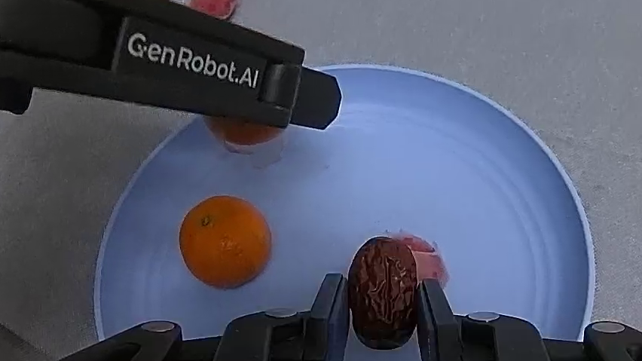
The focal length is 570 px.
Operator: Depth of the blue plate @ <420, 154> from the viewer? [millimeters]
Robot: 263 mm
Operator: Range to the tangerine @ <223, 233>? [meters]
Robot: 0.21 m
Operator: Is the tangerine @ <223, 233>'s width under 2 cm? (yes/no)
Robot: No
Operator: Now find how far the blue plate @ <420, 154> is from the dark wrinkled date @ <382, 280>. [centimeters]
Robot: 13 cm
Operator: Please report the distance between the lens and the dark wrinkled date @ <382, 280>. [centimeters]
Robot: 14 cm
